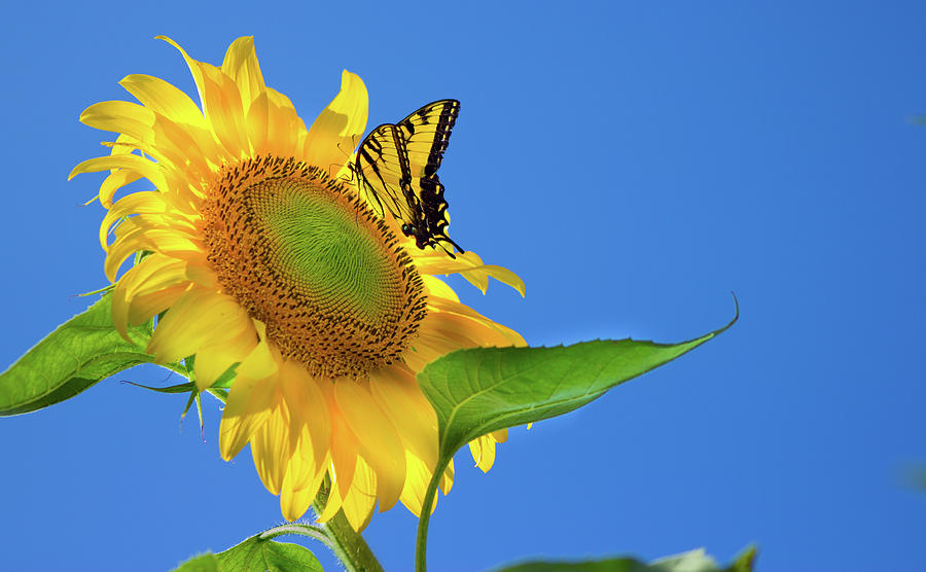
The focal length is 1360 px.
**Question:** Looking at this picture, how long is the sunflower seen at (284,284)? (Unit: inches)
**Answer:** 9.9 inches, roughly.

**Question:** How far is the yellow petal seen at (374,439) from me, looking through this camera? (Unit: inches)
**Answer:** Around 25.5 inches.

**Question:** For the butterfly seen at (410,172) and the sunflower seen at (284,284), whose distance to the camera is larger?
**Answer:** The butterfly lies farther out.

